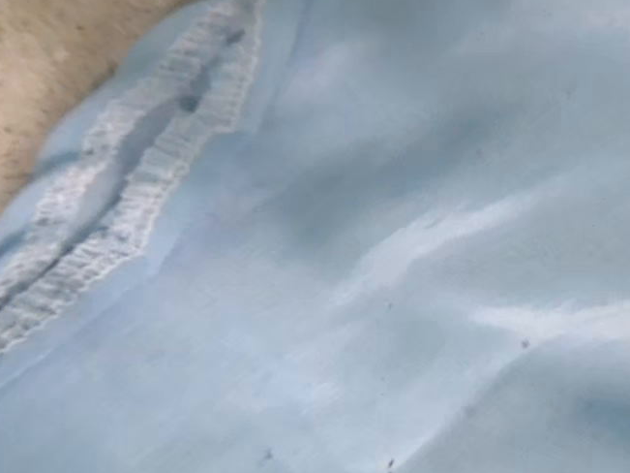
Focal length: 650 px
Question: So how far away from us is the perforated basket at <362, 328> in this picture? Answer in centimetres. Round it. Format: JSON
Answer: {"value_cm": null}

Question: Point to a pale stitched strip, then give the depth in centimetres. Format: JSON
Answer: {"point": [132, 173], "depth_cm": 13}

